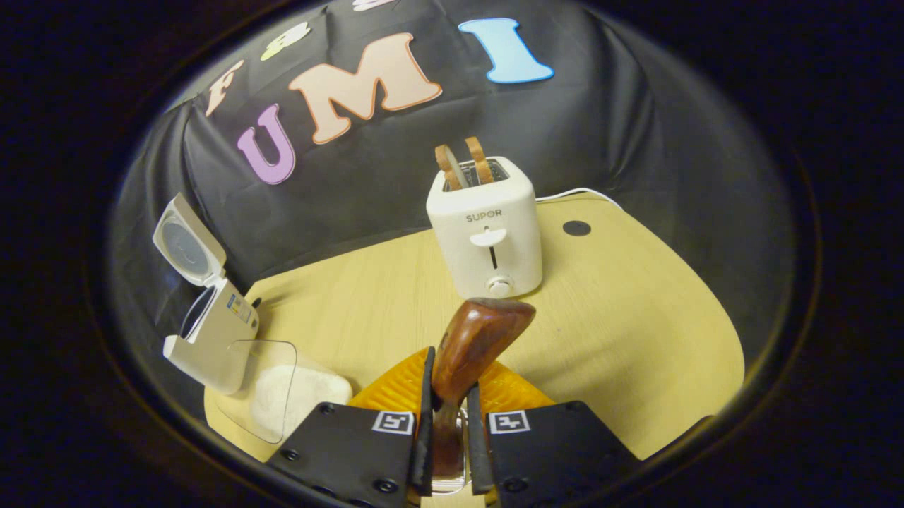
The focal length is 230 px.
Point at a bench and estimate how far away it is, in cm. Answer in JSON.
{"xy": [635, 303], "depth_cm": 22.3}
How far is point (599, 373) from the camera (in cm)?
17.6
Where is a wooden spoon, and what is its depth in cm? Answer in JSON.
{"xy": [470, 353], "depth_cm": 8.0}
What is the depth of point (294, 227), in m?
0.647
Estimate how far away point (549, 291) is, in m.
0.294
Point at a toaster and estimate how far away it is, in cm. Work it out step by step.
Pixel: (487, 233)
Opposite edges: (433, 228), (536, 215)
Size in the image = √((536 - 433)² + (228 - 215)²) = 104 px
Physical size ≈ 11.6 cm
Depth = focal length · physical size / size in the image = 230 · 11.6 / 104 = 25.7 cm
